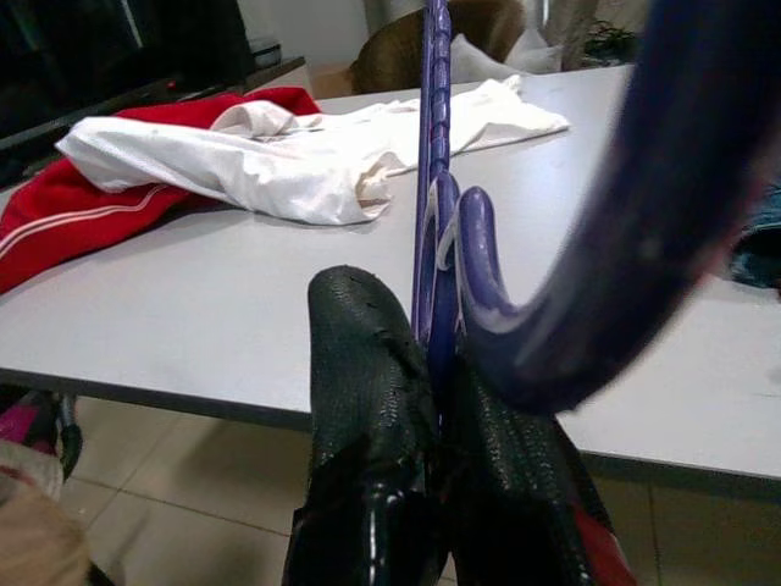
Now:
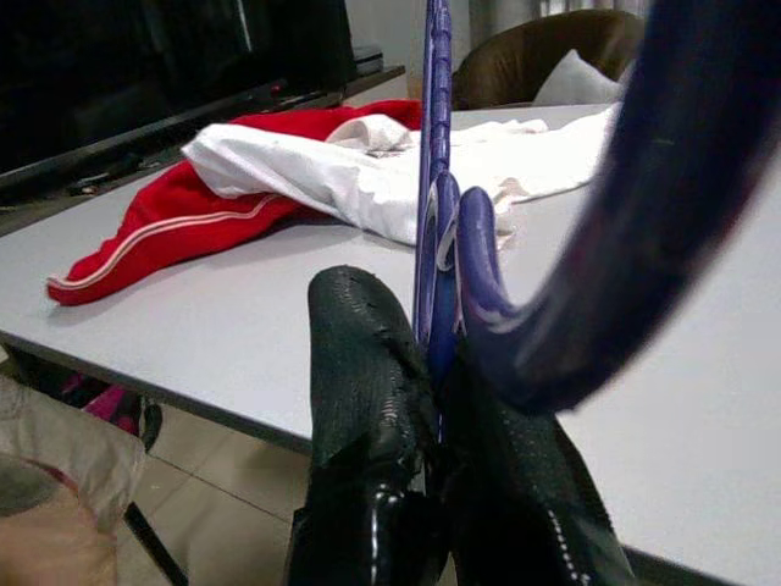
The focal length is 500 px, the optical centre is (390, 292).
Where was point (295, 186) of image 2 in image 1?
[181, 174]
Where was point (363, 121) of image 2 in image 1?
[244, 107]
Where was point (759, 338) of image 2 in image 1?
hidden
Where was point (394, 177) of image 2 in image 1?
[280, 159]
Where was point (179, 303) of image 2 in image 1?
[68, 298]
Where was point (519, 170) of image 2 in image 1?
[398, 145]
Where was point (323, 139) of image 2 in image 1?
[208, 127]
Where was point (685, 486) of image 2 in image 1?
hidden
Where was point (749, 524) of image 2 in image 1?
hidden
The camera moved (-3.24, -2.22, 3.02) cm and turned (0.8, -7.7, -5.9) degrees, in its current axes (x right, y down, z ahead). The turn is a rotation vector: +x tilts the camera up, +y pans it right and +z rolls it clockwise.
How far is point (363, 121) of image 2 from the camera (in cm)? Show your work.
In image 1: (244, 107)
Lens distortion: small
Without the rotation = (244, 107) rotated by (-0.8, 7.7, 5.9) degrees = (334, 110)
Disparity in x = 334 - 363 = -29 px
Pixels from centre = 334 - 390 = -56 px
Depth = (focal length × move right - pixels from centre × move ahead) / disparity = (500 × (-3.24) - (-56) × 3.02) / (-29) = (-1620 - (-169.12)) / (-29) = -1450.88 / (-29) = 50.0 cm
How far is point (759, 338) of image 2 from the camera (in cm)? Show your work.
In image 1: hidden, so can't triangulate
Depth ≈ 25.9 cm
